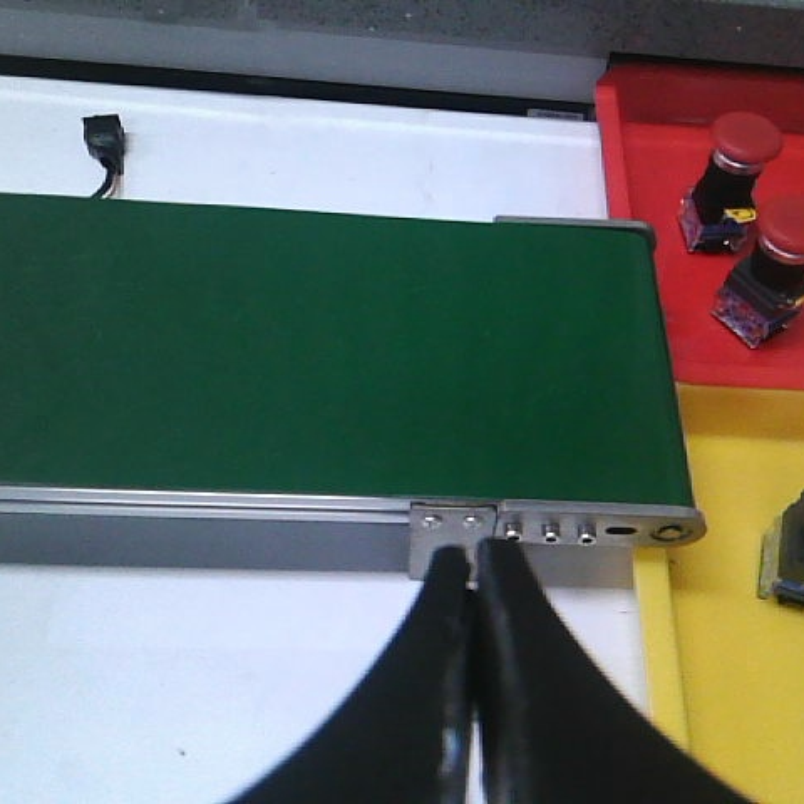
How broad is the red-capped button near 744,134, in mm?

I'd say 34 mm.

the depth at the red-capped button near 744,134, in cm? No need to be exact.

Depth: 43 cm.

